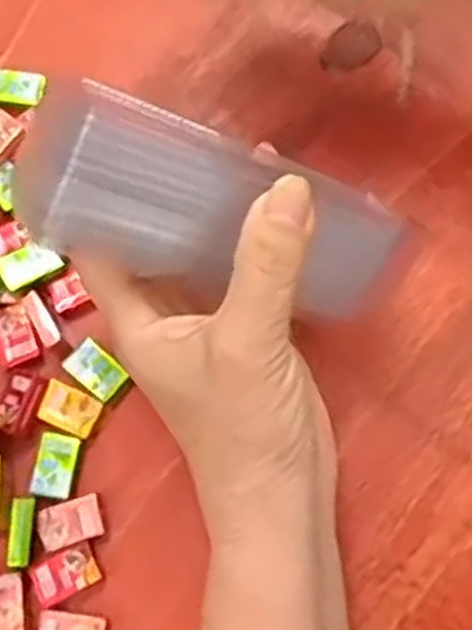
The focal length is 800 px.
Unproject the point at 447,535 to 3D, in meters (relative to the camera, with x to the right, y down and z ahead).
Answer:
(0.087, 0.090, 0.328)

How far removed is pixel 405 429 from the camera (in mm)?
340

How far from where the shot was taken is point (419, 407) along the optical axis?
13.45 inches

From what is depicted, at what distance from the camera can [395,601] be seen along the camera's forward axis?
322 millimetres

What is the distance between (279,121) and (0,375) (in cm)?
17.1

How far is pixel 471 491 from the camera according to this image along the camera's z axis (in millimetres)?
332

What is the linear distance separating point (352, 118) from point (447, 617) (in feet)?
0.730

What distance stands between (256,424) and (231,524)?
0.035 metres

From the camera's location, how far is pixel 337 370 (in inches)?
13.62

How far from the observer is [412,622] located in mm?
320

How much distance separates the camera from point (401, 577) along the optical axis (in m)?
0.324

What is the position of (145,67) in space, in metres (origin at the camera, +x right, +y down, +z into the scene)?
(-0.043, -0.121, 0.385)

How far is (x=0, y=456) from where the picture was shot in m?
0.334

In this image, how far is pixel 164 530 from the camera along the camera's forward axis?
342 millimetres

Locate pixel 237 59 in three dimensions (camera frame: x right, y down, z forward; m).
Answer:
(0.001, -0.126, 0.385)
